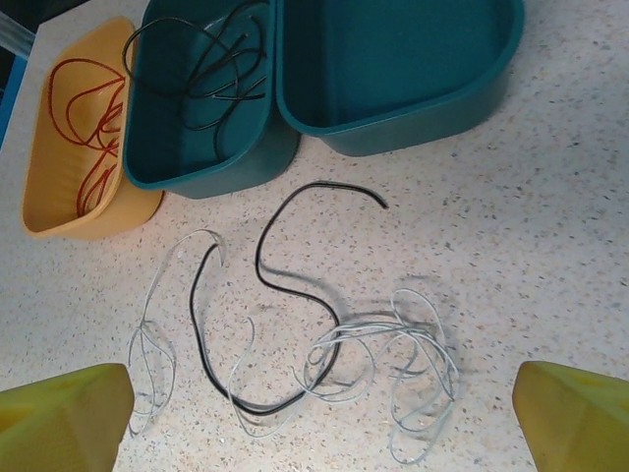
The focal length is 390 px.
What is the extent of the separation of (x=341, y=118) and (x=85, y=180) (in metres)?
0.341

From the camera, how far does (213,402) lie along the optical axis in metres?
0.320

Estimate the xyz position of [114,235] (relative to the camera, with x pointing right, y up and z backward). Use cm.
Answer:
(-22.9, 0.5, -43.5)

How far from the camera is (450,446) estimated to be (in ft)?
0.768

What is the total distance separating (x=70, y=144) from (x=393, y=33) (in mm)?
404

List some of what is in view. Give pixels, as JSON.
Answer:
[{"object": "red cable", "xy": [88, 128]}]

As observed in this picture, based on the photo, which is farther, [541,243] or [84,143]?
[84,143]

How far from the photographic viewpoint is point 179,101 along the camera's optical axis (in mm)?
415

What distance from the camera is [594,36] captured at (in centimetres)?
25.5

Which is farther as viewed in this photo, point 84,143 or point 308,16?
point 84,143

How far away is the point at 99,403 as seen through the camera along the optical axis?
82mm

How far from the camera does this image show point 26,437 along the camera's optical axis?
63 mm

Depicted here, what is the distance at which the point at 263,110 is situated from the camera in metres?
0.283

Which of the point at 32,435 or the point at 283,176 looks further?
the point at 283,176

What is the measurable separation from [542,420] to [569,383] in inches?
0.49

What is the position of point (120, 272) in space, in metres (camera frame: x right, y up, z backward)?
(-0.212, -0.036, -0.415)

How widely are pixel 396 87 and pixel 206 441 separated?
0.328 m

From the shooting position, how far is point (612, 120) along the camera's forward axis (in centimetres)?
23.8
